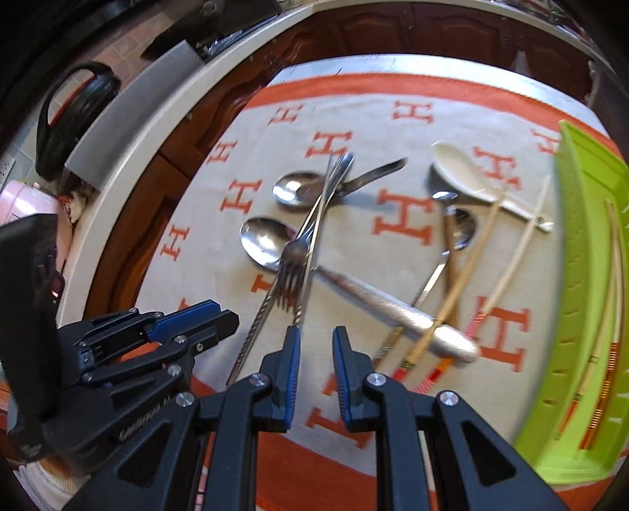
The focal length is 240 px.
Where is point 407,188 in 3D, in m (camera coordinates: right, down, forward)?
(0.077, -0.069, 0.183)

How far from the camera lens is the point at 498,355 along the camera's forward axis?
118 mm

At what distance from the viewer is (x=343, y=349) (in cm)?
10.0

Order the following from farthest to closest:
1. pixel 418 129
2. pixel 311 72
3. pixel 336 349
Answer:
pixel 311 72 > pixel 418 129 > pixel 336 349

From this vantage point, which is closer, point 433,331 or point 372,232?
point 433,331

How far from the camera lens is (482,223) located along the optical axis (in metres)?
0.150

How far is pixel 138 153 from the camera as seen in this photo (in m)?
0.259

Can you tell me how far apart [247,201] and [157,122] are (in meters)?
0.245

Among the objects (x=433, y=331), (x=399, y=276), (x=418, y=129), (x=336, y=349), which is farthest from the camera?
(x=418, y=129)

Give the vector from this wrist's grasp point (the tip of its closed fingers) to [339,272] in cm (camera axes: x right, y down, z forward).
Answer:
(1.6, -3.5, 4.9)

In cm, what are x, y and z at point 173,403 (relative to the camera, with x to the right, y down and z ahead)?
(-4.8, 4.5, 6.2)

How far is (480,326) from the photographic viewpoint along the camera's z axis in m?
0.129

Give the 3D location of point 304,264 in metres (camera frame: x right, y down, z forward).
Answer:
(-0.008, -0.004, 0.173)

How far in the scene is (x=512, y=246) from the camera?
0.447 feet

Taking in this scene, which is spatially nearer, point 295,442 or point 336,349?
point 336,349

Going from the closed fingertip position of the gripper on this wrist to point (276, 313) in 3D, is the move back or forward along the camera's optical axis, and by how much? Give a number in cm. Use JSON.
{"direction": "forward", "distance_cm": 5.5}

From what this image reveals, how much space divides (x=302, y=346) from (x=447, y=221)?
0.453ft

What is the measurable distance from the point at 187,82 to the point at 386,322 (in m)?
0.536

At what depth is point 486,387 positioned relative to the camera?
0.114 metres

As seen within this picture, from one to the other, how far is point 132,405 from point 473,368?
184mm

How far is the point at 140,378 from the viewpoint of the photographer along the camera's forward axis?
8.3 centimetres

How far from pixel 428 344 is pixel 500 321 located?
2.18 inches

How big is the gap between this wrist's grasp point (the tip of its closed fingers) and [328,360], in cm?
4.0

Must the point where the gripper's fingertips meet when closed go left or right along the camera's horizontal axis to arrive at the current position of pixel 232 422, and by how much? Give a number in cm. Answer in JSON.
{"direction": "left", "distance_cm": 2.5}

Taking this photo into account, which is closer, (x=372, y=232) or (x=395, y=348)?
(x=395, y=348)

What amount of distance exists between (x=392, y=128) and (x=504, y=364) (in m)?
0.238

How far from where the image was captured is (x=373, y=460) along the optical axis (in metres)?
0.121
